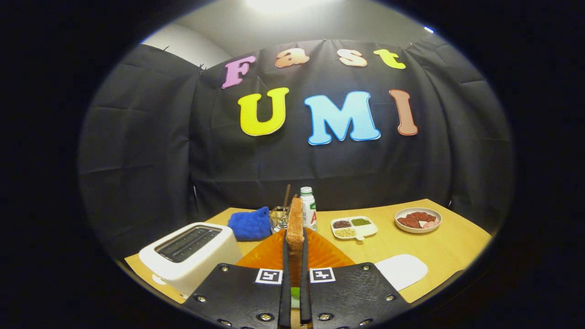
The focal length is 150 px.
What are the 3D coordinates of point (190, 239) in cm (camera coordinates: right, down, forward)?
(-19.7, 14.8, 19.7)

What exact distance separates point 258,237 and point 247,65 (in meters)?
1.101

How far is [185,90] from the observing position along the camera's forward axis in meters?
0.690

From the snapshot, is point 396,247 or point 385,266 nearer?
point 385,266

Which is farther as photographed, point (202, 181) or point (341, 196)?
point (202, 181)

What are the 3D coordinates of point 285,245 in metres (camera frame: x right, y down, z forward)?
(-0.009, 0.069, 0.106)

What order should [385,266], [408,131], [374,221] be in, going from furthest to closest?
[408,131] → [374,221] → [385,266]

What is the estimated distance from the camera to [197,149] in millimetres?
812

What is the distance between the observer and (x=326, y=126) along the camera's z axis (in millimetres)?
653

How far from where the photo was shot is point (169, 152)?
67.4cm

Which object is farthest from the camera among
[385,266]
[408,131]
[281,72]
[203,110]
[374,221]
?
[203,110]

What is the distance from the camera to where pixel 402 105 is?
55.2 centimetres

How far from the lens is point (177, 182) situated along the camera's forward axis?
29.06 inches

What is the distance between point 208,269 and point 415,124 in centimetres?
95.3

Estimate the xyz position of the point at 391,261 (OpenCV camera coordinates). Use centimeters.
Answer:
(23.3, 25.7, 24.2)

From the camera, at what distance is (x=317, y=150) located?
0.673 m

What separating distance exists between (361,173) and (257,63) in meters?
0.983

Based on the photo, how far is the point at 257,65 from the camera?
2.288ft

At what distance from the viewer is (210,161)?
2.619 feet

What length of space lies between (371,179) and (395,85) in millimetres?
614

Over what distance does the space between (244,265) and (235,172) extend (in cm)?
75.9

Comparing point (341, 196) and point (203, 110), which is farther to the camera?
point (203, 110)

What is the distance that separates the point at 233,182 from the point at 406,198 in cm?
93.2
